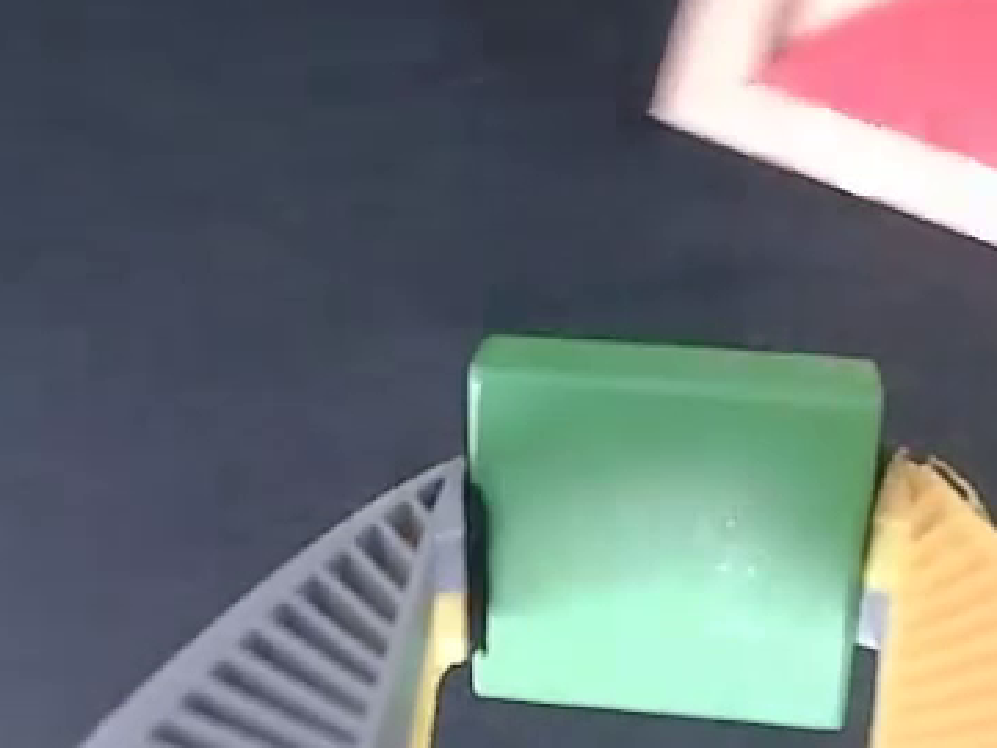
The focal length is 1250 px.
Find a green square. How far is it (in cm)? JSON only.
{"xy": [675, 492], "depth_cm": 11.9}
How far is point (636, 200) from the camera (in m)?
0.183
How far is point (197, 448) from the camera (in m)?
0.227
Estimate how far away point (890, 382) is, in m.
0.180
